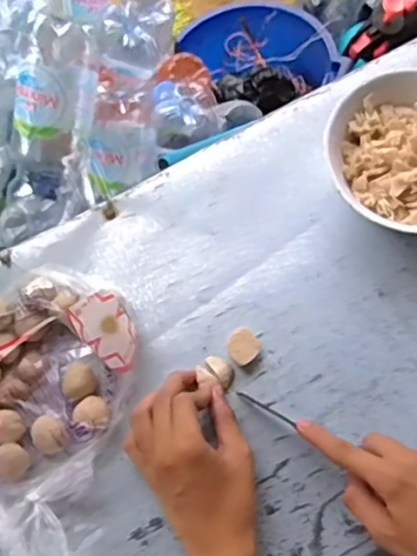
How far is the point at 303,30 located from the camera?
38.46 inches

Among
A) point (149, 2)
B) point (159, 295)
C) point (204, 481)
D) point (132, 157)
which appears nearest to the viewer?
point (204, 481)

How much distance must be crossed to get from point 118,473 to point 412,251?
0.320 meters

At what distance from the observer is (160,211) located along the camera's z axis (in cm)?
59.6

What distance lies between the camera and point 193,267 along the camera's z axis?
578 millimetres

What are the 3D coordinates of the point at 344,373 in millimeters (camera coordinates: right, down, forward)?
(116, 82, 533)

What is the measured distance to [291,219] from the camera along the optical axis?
0.585 meters

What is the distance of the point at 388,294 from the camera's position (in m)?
0.554

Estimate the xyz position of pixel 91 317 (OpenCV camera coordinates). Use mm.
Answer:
(-89, 31, 507)

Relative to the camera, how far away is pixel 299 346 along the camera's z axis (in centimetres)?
54.6

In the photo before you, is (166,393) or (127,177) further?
(127,177)

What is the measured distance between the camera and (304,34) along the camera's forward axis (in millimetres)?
977

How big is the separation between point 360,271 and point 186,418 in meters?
0.207

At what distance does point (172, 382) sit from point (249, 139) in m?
0.246

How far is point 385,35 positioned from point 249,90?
24.7cm

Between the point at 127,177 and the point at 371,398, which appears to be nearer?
the point at 371,398

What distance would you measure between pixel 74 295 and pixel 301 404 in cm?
20.9

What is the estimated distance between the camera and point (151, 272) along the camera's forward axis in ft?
1.904

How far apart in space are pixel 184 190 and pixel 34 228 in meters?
0.169

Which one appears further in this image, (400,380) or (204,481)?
(400,380)

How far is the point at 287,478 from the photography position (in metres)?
0.511

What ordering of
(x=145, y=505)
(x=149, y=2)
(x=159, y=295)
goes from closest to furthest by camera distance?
(x=145, y=505) → (x=159, y=295) → (x=149, y=2)

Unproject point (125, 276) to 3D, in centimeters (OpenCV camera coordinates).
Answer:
(-7.2, 0.0, 58.1)
